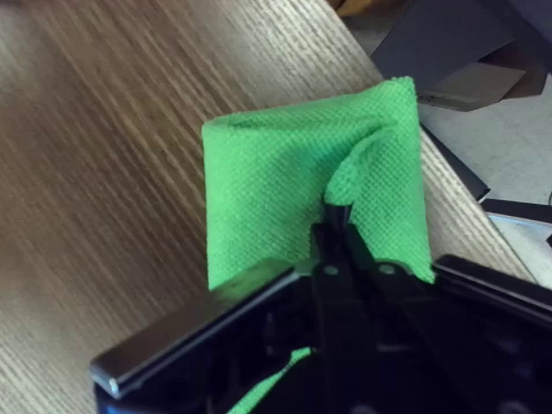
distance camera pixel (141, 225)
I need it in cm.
19.2 centimetres
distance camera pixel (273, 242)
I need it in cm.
16.6 centimetres
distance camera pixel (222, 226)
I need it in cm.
16.9 centimetres
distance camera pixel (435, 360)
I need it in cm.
8.7 centimetres
